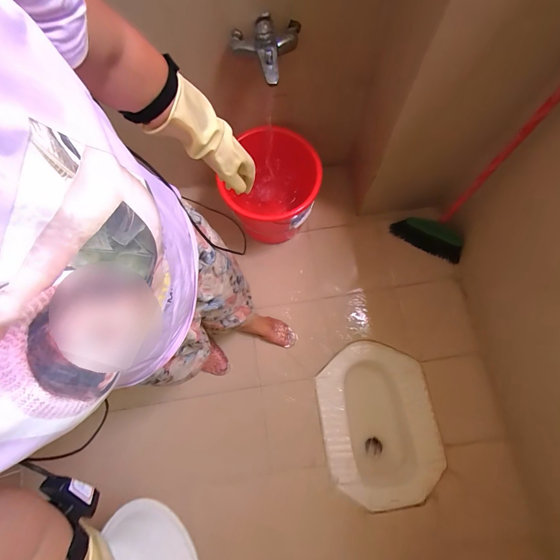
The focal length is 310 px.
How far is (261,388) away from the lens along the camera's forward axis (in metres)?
1.215

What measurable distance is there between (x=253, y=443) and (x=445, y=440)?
0.736 metres

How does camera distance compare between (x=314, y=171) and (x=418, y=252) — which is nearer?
(x=314, y=171)

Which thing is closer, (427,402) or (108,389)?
(108,389)

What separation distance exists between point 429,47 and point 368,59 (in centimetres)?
22.2

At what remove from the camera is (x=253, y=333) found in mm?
1207

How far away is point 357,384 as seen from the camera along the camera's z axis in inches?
51.91

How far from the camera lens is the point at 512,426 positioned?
1.134 metres

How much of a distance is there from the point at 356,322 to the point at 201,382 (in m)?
0.654

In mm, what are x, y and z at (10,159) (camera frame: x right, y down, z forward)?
(-136, -61, 158)

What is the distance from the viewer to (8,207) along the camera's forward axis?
6.35 inches

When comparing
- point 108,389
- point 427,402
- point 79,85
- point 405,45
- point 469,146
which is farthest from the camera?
point 427,402

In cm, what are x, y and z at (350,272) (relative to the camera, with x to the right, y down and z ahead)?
(29.9, -3.2, 132.1)

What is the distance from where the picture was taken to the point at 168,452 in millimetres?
1135

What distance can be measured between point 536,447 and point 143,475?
1.371 meters

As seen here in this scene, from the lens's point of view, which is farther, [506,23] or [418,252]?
[418,252]

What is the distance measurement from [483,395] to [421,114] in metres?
1.020

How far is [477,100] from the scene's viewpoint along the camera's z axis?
0.917 m

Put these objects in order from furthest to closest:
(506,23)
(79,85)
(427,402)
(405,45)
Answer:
(427,402)
(405,45)
(506,23)
(79,85)

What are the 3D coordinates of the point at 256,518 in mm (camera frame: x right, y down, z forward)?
(-80, 813, 1065)

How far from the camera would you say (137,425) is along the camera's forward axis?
1147 mm

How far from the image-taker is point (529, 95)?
86.8 centimetres

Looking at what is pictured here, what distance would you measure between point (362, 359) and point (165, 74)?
3.672 feet
